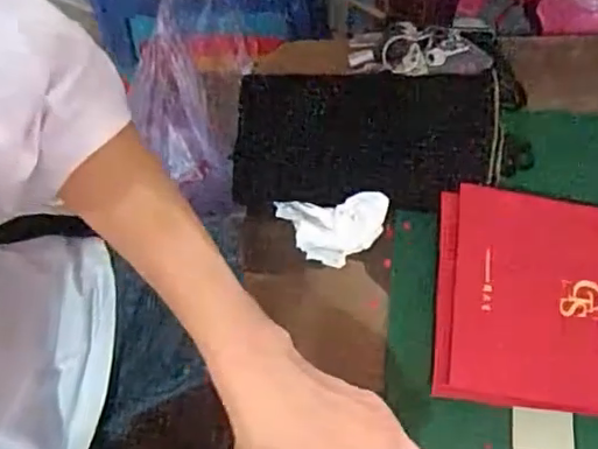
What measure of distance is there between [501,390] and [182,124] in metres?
0.551

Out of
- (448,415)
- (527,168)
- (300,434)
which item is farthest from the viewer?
(527,168)

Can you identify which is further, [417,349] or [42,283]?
[42,283]

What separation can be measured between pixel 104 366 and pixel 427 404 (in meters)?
0.288

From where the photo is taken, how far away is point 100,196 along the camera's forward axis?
373 millimetres

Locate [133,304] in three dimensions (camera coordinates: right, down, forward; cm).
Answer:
(-14.4, 7.0, 58.7)

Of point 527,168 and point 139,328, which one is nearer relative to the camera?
point 527,168

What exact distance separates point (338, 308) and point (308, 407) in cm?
13.5

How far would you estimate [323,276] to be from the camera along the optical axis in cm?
47.7

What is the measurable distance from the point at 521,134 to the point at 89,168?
31.6cm

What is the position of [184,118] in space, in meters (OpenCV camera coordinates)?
(-0.140, -0.131, 0.827)

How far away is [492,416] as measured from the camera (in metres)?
0.422

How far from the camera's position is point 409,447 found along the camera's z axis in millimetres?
349

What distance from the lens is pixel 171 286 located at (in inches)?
14.50

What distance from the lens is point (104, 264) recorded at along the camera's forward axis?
57.4 cm

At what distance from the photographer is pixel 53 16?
1.220ft

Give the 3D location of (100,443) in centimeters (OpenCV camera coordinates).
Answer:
(-16.2, 18.1, 55.4)

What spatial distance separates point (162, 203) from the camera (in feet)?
1.232

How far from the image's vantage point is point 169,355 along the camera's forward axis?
0.582 metres

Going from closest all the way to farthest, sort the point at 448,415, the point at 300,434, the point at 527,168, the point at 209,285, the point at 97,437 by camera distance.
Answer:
the point at 300,434, the point at 209,285, the point at 448,415, the point at 527,168, the point at 97,437

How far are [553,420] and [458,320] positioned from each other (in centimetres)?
8.7

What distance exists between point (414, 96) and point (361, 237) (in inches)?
4.70

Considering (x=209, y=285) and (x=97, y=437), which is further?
(x=97, y=437)
